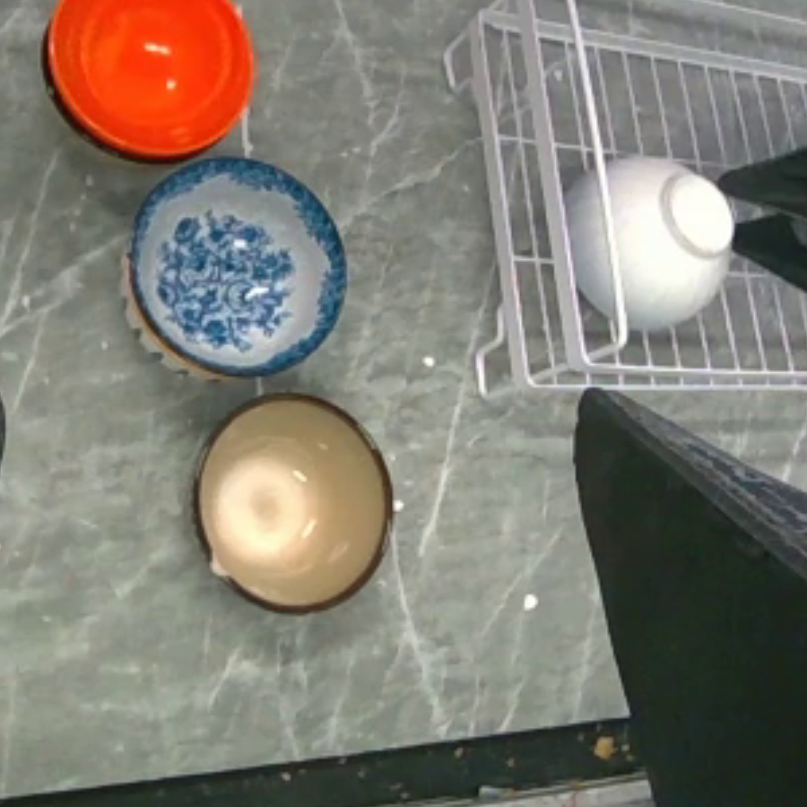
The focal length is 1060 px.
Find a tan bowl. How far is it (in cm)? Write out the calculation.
Position in the image: (294, 504)
Edge pixels: (294, 396), (294, 611)
Size in the image = 611 - 396 = 215 px
True size ≈ 11.1 cm
Depth = focal length × true size / size in the image = 1060 × 11.1 / 215 = 54.7 cm
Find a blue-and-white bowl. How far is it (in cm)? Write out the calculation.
Position in the image: (238, 267)
Edge pixels: (129, 239), (342, 296)
Size in the image = √((342 - 129)² + (296 - 239)²) = 220 px
True size ≈ 11.8 cm
Depth = focal length × true size / size in the image = 1060 × 11.8 / 220 = 56.9 cm
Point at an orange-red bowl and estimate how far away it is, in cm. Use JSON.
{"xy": [149, 52], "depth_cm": 59.0}
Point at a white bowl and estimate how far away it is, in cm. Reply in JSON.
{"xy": [655, 243], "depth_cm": 64.3}
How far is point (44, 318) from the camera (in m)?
0.578
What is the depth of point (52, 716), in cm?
51.9
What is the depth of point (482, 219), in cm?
72.5
